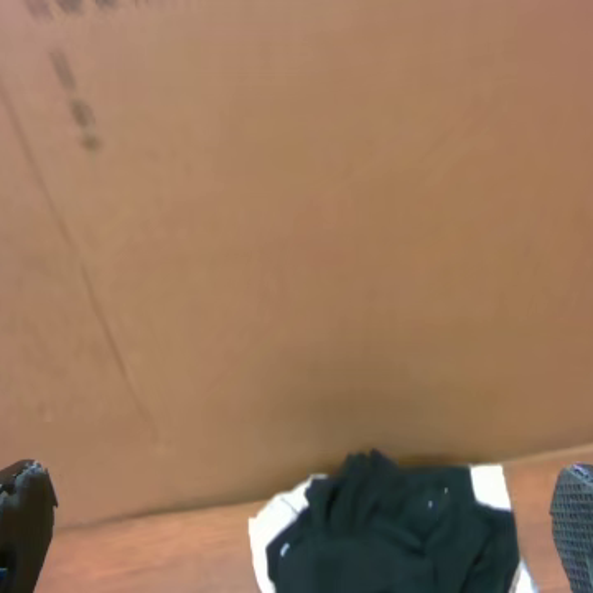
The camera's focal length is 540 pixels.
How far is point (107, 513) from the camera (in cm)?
74.2
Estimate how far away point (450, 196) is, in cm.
51.4
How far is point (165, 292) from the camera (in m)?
0.532
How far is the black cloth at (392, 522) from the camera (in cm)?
60.2
